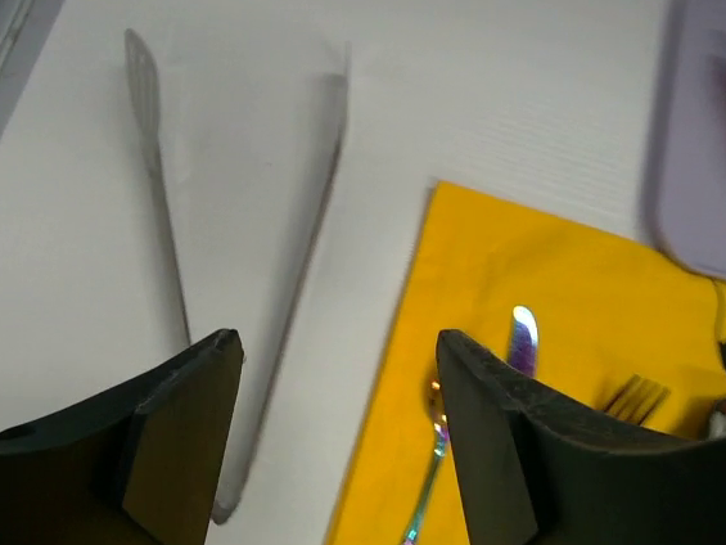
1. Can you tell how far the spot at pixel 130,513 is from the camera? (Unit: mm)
Approx. 76 mm
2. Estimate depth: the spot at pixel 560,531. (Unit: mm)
Approx. 63 mm
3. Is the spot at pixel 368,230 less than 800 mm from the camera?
Yep
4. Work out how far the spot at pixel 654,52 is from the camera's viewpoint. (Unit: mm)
Approx. 349 mm
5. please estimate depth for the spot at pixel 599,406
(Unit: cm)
Approx. 29.7 cm
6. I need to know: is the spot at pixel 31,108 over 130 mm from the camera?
Yep
